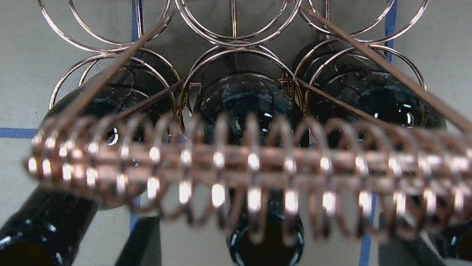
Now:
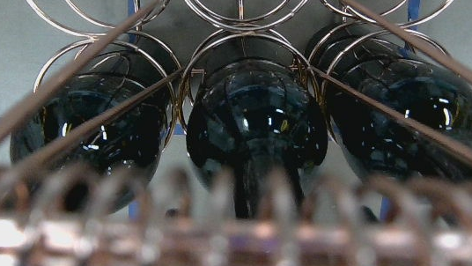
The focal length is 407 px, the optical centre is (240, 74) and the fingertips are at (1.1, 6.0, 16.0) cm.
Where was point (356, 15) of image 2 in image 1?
[336, 33]
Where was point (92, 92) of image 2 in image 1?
[106, 100]
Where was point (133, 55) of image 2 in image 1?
[137, 70]
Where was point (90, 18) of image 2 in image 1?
[98, 36]
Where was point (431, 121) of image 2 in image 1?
[395, 121]
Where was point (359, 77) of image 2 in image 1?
[338, 87]
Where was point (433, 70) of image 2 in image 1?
[400, 81]
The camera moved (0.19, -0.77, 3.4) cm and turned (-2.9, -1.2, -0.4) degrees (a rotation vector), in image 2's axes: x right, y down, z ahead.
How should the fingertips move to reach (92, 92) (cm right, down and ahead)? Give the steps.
In image 1: (106, 100)
Lens distortion: small
With the camera's turn undone = (106, 100) rotated by (2.9, 1.2, 0.4) degrees = (116, 78)
Shift in x = 116 - 92 = 24 px
Pixels from centre = 116 - 240 = -124 px
Depth = (focal length × move right - pixels from centre × move ahead) / shift = (407 × 0.19 - (-124) × 3.4) / 24 = (77.33 - (-421.6)) / 24 = 498.93 / 24 = 20.8 cm
Right of the camera = (x - centre x) × depth / focal length = (92 - 240) × 20.8 / 407 = -7.6 cm
Down from the camera = (y - centre y) × depth / focal length = (92 - 74) × 20.8 / 407 = 0.9 cm
Offset = (right, down, depth) - fingertips = (-7.6, 0.9, 20.8) - (1.1, 6.0, 16.0) = (-8.7, -5.1, 4.8) cm
Between the fingers? no
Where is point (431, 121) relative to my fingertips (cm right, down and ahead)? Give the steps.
In image 1: (395, 121)
Lens distortion: small
With the camera's turn undone = (395, 121) rotated by (2.9, 1.2, 0.4) degrees = (404, 102)
Shift in x = 404 - 431 = -27 px
Pixels from centre = 404 - 240 = 164 px
Depth = (focal length × move right - pixels from centre × move ahead) / shift = (407 × 0.19 - 164 × 3.4) / (-27) = (77.33 - 557.6) / (-27) = -480.27 / (-27) = 17.8 cm
Right of the camera = (x - centre x) × depth / focal length = (431 - 240) × 17.8 / 407 = 8.4 cm
Down from the camera = (y - centre y) × depth / focal length = (121 - 74) × 17.8 / 407 = 2.1 cm
Offset = (right, down, depth) - fingertips = (8.4, 2.1, 17.8) - (1.1, 6.0, 16.0) = (7.3, -3.9, 1.8) cm
Between the fingers? no
